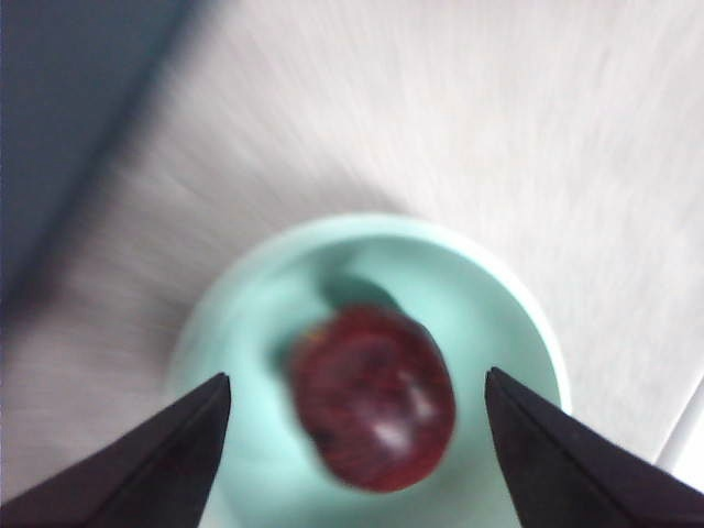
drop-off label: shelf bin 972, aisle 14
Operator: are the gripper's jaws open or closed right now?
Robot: the gripper is open.
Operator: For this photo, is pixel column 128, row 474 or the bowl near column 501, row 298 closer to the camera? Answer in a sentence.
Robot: Between the bowl near column 501, row 298 and pixel column 128, row 474, the nearer to the camera turns out to be pixel column 128, row 474.
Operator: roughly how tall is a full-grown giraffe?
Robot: around 5 metres
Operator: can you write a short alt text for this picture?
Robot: a blurry close-up of a shiny dark red fruit in a mint green bowl.
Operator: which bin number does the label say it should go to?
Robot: it should go to bin 972.
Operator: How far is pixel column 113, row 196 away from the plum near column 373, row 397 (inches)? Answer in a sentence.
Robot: The distance of pixel column 113, row 196 from the plum near column 373, row 397 is about 5.2 in.
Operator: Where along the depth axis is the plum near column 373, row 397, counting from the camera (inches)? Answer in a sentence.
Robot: The scene depth at the plum near column 373, row 397 is 5.7 in.
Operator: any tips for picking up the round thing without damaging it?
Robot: grip it gently, don't squeeze
